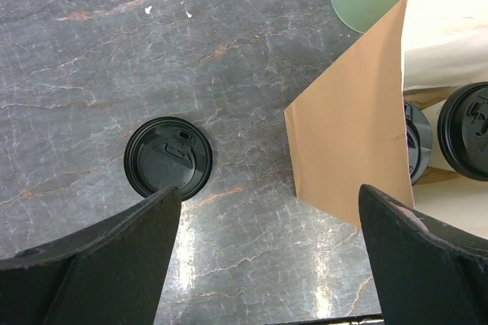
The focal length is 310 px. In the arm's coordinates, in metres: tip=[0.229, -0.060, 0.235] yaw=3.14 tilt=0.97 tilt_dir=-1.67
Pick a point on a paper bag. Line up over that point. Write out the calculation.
Paper bag: at (468, 32)
Spot straight below the gripper: (244, 186)
Offset right in the picture ≈ 0.120 m
Offset up in the picture ≈ 0.092 m
Picture right, in the arm's axes = (cos(yaw), sin(yaw)) = (cos(3.14), sin(3.14)) = (-1.000, 0.002)
Picture up, in the arm's axes = (-sin(yaw), cos(yaw)) = (-0.002, -1.000)
Move = offset right * picture right + offset up * picture up = 0.120 * (-1.000, 0.002) + 0.092 * (-0.002, -1.000) = (-0.120, -0.092) m
Target = tip + move = (0.229, -0.060) + (-0.120, -0.092) = (0.109, -0.152) m
Length of the move = sqrt((-0.120)^2 + (-0.092)^2) = 0.151 m
Already lined up (within 0.02 m)? 0.151 >= 0.02, so no
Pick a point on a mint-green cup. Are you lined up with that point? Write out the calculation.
Mint-green cup: at (362, 0)
Spot straight below the gripper: (244, 186)
Offset right in the picture ≈ 0.140 m
Offset up in the picture ≈ 0.222 m
Picture right, in the arm's axes = (cos(yaw), sin(yaw)) = (cos(3.14), sin(3.14)) = (-1.000, 0.002)
Picture up, in the arm's axes = (-sin(yaw), cos(yaw)) = (-0.002, -1.000)
Move = offset right * picture right + offset up * picture up = 0.140 * (-1.000, 0.002) + 0.222 * (-0.002, -1.000) = (-0.140, -0.222) m
Target = tip + move = (0.229, -0.060) + (-0.140, -0.222) = (0.089, -0.282) m
Length of the move = sqrt((-0.140)^2 + (-0.222)^2) = 0.262 m
Lined up (within 0.02 m)? 0.262 >= 0.02, so no
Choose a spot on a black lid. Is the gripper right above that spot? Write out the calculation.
Black lid: at (167, 153)
Spot straight below the gripper: (244, 186)
Offset right in the picture ≈ -0.085 m
Offset up in the picture ≈ 0.037 m
Picture right, in the arm's axes = (cos(yaw), sin(yaw)) = (cos(3.14), sin(3.14)) = (-1.000, 0.002)
Picture up, in the arm's axes = (-sin(yaw), cos(yaw)) = (-0.002, -1.000)
Move = offset right * picture right + offset up * picture up = -0.085 * (-1.000, 0.002) + 0.037 * (-0.002, -1.000) = (0.085, -0.037) m
Target = tip + move = (0.229, -0.060) + (0.085, -0.037) = (0.314, -0.097) m
Length of the move = sqrt(0.085^2 + (-0.037)^2) = 0.093 m
Lined up (within 0.02 m)? 0.093 >= 0.02, so no
